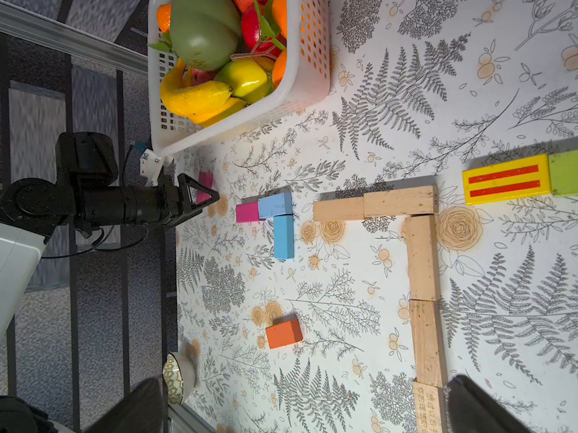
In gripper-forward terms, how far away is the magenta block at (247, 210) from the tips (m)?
About 0.368 m.

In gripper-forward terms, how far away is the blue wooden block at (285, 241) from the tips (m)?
About 0.299 m.

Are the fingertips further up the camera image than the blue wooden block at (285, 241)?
No.

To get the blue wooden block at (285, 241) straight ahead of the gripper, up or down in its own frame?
Down.

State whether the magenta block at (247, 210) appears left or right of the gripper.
Left.

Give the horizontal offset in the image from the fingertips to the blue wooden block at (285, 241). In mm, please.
Left: 27 mm.

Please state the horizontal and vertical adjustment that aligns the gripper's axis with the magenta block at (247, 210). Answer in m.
Left: 0.091 m; down: 0.098 m.

